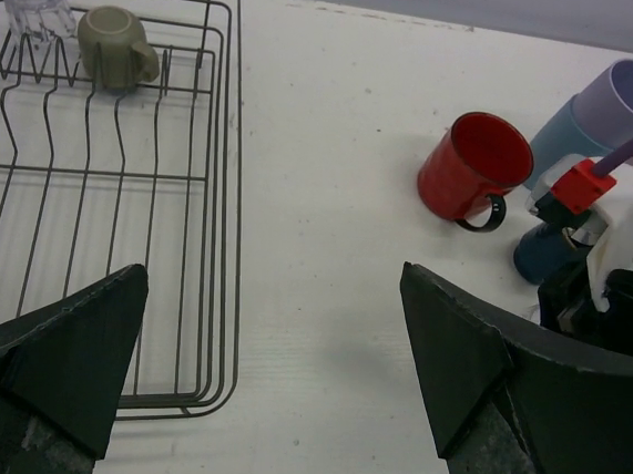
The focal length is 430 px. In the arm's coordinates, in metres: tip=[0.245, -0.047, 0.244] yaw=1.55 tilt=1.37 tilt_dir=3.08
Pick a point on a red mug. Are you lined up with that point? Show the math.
Red mug: at (482, 158)
Where the gripper would land if lowered straight down: (224, 400)
Gap right in the picture ≈ 0.259 m
Gap up in the picture ≈ 0.247 m
Picture right, in the arm's axes = (cos(yaw), sin(yaw)) = (cos(1.55), sin(1.55)) = (0.021, 1.000)
Picture up, in the arm's axes = (-sin(yaw), cos(yaw)) = (-1.000, 0.021)
Move = gap right × picture right + gap up × picture up = 0.259 × (0.021, 1.000) + 0.247 × (-1.000, 0.021) = (-0.242, 0.264) m
Goal = tip + move = (0.245, -0.047) + (-0.242, 0.264) = (0.003, 0.217) m
Distance to move = √((-0.242)² + 0.264²) = 0.358 m
Lined up (within 0.02 m)? 0.358 ≥ 0.02, so no
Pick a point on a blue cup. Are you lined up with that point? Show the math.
Blue cup: at (561, 136)
Where the gripper would land if lowered straight down: (224, 400)
Gap right in the picture ≈ 0.327 m
Gap up in the picture ≈ 0.255 m
Picture right, in the arm's axes = (cos(yaw), sin(yaw)) = (cos(1.55), sin(1.55)) = (0.021, 1.000)
Picture up, in the arm's axes = (-sin(yaw), cos(yaw)) = (-1.000, 0.021)
Move = gap right × picture right + gap up × picture up = 0.327 × (0.021, 1.000) + 0.255 × (-1.000, 0.021) = (-0.248, 0.332) m
Goal = tip + move = (0.245, -0.047) + (-0.248, 0.332) = (-0.003, 0.285) m
Distance to move = √((-0.248)² + 0.332²) = 0.414 m
Lined up (within 0.02 m)? 0.414 ≥ 0.02, so no
